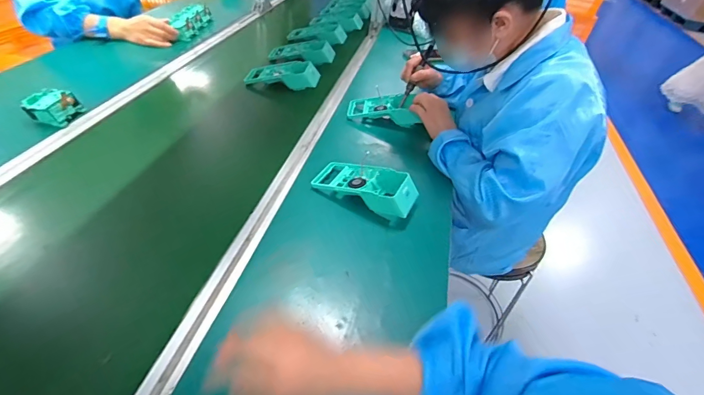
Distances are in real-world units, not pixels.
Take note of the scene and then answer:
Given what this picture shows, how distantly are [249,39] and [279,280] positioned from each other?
127.1 centimetres

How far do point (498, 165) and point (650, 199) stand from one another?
5.150ft

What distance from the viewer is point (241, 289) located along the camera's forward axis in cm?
52.4

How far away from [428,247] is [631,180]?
5.793ft

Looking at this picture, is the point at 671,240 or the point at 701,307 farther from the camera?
the point at 671,240

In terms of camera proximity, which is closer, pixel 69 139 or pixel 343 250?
pixel 343 250

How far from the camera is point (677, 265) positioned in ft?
4.704

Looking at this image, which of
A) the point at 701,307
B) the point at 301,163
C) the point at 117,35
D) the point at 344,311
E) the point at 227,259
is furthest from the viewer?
the point at 701,307

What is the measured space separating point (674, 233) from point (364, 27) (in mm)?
1585

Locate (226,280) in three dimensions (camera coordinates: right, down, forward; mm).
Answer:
(-177, 118, 533)

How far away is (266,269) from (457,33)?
1.786 feet

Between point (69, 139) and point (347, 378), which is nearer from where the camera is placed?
point (347, 378)

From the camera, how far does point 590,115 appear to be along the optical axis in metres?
0.603

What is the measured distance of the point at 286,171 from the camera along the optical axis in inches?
28.12

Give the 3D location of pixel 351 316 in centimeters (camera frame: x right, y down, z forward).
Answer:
(0.1, 16.1, 49.9)

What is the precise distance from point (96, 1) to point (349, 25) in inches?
29.72

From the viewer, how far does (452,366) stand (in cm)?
35.5

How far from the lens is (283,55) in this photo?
3.553 feet

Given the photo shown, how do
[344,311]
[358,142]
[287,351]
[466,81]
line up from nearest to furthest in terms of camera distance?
1. [287,351]
2. [344,311]
3. [358,142]
4. [466,81]

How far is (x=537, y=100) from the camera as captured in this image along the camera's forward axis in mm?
616

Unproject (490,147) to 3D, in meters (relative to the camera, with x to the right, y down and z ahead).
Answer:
(0.263, -0.094, 0.680)

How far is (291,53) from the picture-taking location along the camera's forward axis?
1079mm

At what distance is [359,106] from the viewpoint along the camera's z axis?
0.898 metres
